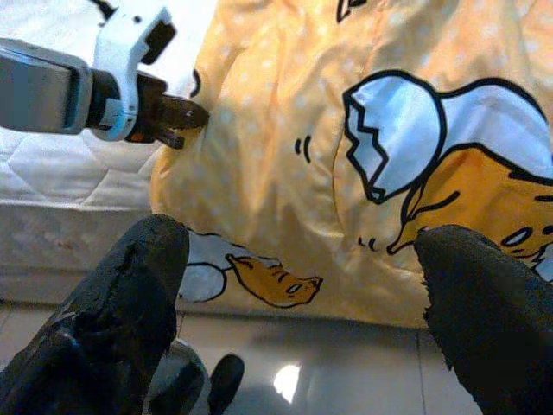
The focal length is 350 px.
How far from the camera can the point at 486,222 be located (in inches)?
12.40

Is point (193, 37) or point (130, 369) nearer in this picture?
point (130, 369)

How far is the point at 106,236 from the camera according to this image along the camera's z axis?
565 millimetres

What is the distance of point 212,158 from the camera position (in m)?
0.37

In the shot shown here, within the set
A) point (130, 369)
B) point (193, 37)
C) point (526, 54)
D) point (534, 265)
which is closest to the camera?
point (130, 369)

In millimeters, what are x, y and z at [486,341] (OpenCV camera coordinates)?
(45, 29, 73)

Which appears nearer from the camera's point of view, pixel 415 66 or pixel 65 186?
pixel 415 66

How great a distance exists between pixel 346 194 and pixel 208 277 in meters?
0.28

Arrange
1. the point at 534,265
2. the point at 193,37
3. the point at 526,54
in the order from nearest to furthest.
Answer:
the point at 526,54 → the point at 534,265 → the point at 193,37

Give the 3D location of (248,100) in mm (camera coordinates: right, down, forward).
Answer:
(-26, -102, 344)

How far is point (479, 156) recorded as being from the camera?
29.1 centimetres

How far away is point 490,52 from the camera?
0.876ft

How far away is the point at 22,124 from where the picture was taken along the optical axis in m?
0.23

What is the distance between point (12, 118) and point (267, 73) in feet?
0.70

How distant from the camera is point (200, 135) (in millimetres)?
368

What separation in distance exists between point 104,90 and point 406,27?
9.80 inches

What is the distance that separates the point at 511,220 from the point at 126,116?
337mm

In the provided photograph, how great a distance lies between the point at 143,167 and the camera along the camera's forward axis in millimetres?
413

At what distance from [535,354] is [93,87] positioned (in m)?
0.29

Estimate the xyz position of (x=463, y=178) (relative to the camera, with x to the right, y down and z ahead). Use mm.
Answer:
(166, -23, 306)

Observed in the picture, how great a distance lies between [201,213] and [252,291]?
18.8 cm

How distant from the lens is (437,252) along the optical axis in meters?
0.09

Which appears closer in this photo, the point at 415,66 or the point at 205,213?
the point at 415,66
